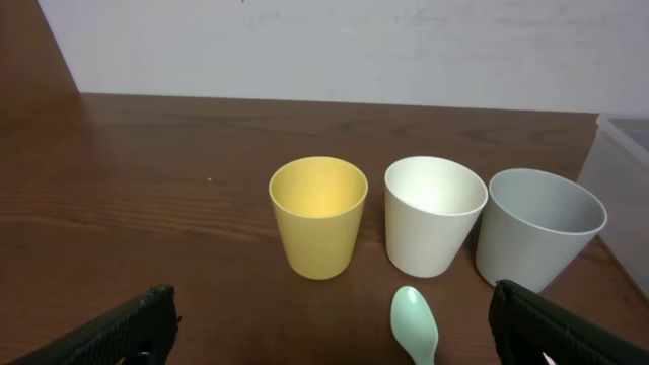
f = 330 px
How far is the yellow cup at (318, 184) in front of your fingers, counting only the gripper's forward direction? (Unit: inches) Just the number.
7.6
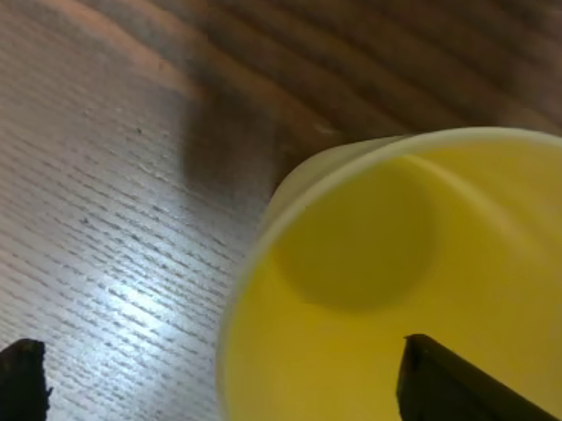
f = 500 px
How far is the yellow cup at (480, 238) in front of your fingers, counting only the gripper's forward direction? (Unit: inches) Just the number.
2.0
